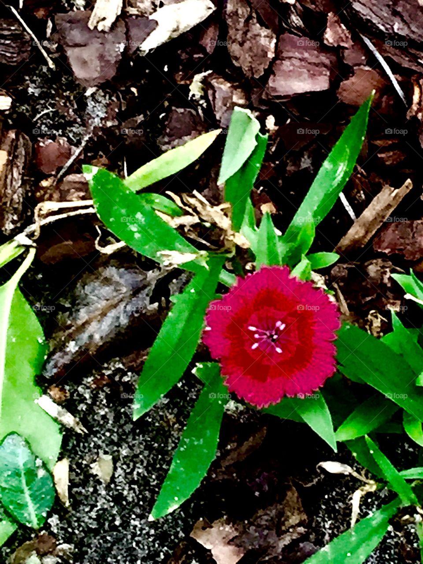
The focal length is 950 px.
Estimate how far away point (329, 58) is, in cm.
30.5
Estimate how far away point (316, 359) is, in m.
0.26
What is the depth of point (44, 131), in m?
0.31
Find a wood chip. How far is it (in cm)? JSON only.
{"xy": [372, 217], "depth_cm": 30.6}
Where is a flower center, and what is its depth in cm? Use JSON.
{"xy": [268, 336], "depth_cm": 25.4}
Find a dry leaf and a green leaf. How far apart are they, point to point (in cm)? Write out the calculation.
Dry leaf: at (60, 414), depth ≈ 30.4 cm
Green leaf: at (176, 339), depth ≈ 28.0 cm
Offset across the image ≈ 4.6 cm
Depth offset = 30.4 - 28.0 = 2.4 cm
Straight-line distance = sqrt(offset across the image^2 + depth offset^2) = sqrt(4.6^2 + 2.4^2) = 5.2 cm
